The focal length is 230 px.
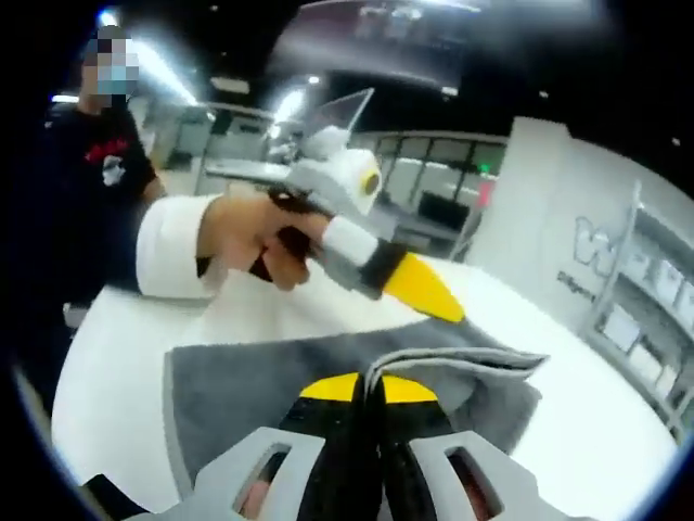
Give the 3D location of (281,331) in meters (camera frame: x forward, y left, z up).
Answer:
(0.217, 0.080, -0.061)

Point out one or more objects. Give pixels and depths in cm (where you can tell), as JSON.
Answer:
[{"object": "white table", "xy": [119, 337]}, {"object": "grey towel", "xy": [228, 385], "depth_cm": 13.1}]

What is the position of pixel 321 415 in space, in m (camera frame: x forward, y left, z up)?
(0.074, 0.015, -0.055)

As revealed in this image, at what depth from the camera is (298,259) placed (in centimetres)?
20.0

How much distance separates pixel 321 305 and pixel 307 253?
100mm

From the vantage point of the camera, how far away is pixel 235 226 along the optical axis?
177 millimetres

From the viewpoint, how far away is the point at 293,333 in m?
0.220

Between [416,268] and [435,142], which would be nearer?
[416,268]

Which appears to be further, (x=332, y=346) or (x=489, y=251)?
(x=489, y=251)

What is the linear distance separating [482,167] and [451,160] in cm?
61.7

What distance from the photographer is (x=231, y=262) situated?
19.3cm

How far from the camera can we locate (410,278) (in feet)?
0.447

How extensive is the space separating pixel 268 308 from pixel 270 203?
12.5 centimetres

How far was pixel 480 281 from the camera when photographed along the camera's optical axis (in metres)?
0.750

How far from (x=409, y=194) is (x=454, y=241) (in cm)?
193.6

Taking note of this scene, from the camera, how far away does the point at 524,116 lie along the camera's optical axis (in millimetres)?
1854

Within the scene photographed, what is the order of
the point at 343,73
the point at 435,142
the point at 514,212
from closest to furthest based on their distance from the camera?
the point at 343,73 → the point at 514,212 → the point at 435,142

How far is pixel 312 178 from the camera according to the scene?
17.9 centimetres
